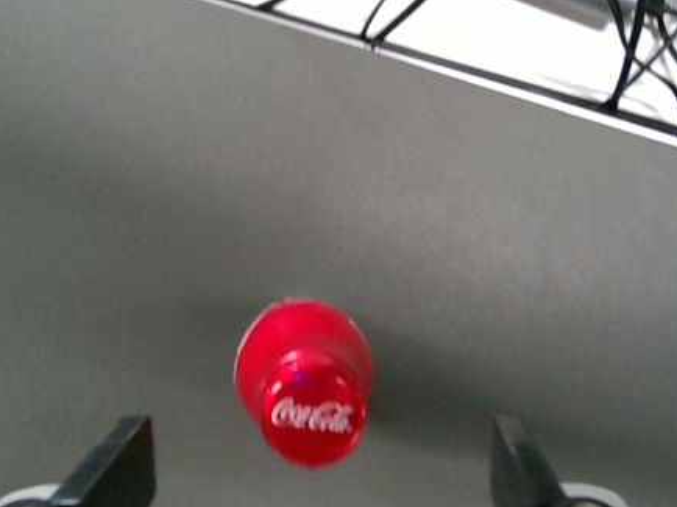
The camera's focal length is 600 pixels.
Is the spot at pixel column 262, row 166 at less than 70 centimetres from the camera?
yes
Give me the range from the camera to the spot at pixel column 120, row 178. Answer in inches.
12.8 inches
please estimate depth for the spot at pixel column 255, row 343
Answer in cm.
20.6 centimetres
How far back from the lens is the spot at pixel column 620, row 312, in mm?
351 millimetres
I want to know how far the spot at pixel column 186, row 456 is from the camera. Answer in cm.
32.3 centimetres
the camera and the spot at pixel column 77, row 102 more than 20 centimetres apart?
yes
